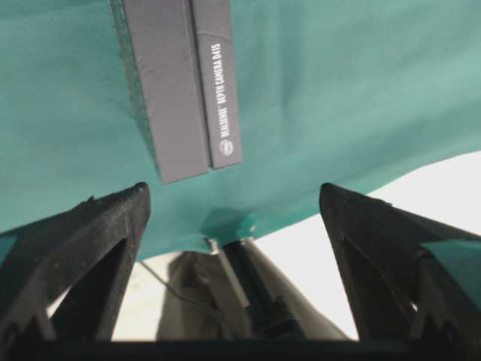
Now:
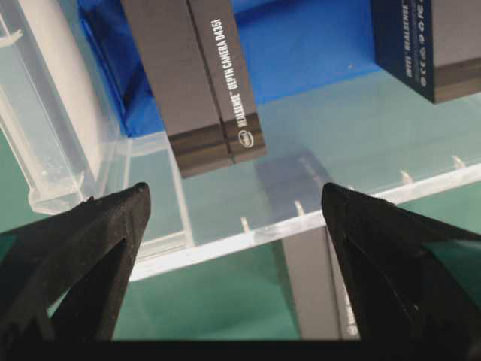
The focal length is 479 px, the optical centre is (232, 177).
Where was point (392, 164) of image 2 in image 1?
out of view
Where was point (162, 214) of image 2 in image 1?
out of view
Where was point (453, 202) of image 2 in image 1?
[354, 20]
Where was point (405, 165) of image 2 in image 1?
out of view
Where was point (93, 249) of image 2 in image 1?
on the gripper
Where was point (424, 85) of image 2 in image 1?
out of view
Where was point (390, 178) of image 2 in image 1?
out of view
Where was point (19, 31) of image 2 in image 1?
out of view
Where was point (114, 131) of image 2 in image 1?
out of view
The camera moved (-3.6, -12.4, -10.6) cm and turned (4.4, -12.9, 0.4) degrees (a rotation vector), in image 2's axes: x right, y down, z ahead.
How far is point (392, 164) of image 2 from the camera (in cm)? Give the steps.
Same point in image 1: out of view, so can't triangulate
Estimated depth: about 27.9 cm
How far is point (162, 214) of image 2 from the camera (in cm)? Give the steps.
Same point in image 1: out of view, so can't triangulate
Estimated depth: about 27.7 cm
